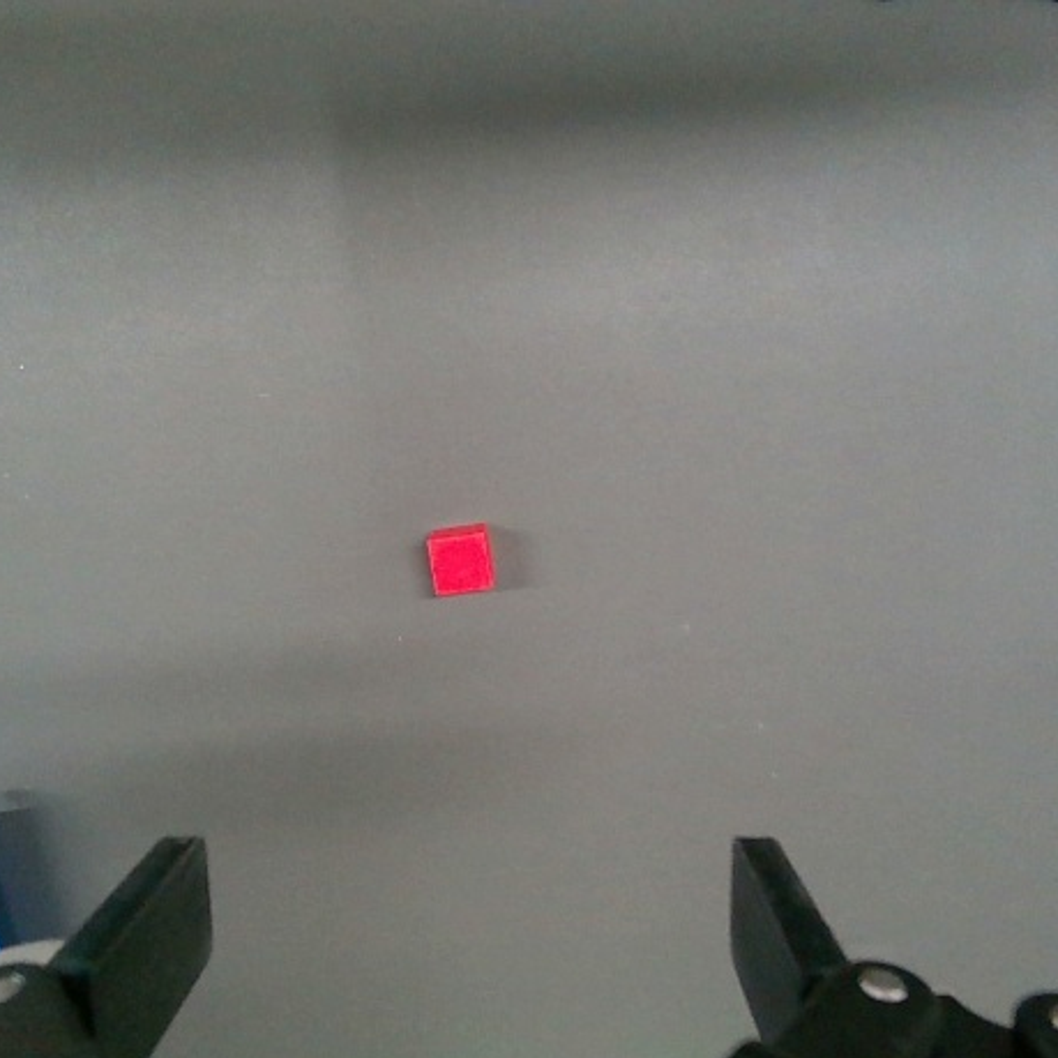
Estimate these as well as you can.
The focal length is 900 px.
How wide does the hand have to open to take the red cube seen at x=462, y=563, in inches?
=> Something like 1.5 in.
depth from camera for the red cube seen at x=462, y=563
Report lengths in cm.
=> Approximately 55.2 cm.
